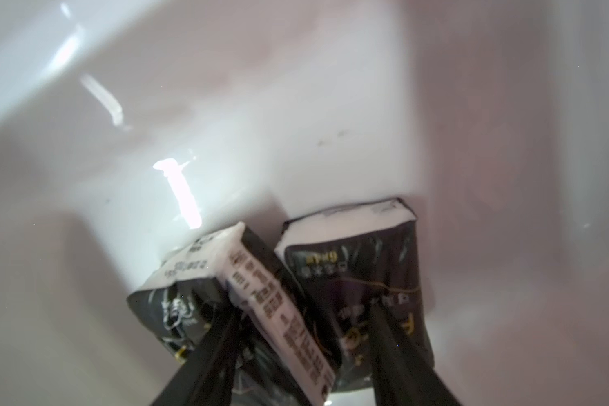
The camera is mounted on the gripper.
[INFO] remaining fingertip advance to the box near x=301, y=53: 36 millimetres
[INFO] horizontal and vertical gripper correction for the box near x=301, y=53: Left 2 millimetres; up 78 millimetres
